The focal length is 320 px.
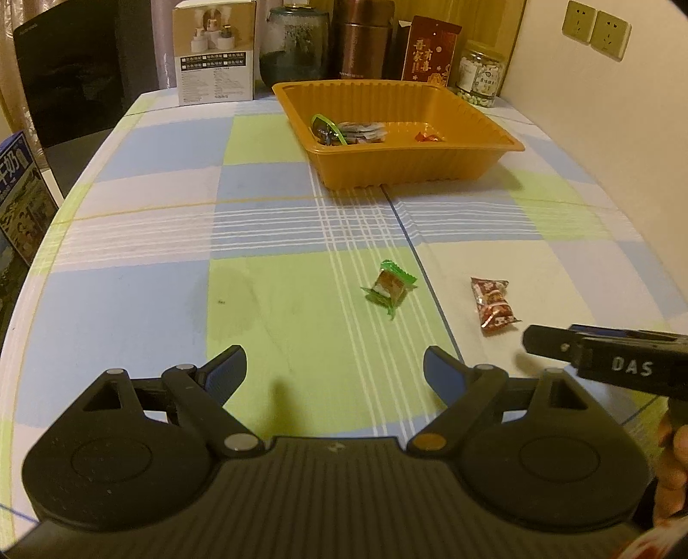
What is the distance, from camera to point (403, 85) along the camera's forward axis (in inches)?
16.89

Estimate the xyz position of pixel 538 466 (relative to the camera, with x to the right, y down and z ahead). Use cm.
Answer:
(4.0, 3.8, 4.5)

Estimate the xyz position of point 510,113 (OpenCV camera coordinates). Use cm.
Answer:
(41.2, -37.4, 60.6)

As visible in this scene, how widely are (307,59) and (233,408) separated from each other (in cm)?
53.2

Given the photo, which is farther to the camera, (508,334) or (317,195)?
(317,195)

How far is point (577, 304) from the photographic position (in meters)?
0.261

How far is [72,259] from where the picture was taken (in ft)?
0.779

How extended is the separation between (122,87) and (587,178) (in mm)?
1025

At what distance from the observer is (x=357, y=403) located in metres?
0.194

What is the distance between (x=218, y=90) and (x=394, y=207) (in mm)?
378

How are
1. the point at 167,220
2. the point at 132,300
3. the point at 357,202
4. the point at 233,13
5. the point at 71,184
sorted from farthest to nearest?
the point at 71,184 → the point at 233,13 → the point at 357,202 → the point at 167,220 → the point at 132,300

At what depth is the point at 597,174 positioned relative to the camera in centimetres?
45.3

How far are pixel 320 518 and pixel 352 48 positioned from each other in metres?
0.617

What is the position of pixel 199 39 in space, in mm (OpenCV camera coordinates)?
(-216, -370, 377)

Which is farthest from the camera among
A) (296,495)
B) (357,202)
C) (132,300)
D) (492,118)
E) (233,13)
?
(492,118)

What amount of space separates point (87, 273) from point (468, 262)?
1.169 ft

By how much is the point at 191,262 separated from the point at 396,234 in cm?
18.8

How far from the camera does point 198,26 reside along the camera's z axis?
0.357m

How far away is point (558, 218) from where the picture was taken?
0.352 metres

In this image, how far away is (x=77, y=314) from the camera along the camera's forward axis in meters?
0.203

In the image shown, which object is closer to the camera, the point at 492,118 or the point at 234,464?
the point at 234,464

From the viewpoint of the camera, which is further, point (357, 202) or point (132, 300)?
point (357, 202)

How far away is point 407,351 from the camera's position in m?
0.222
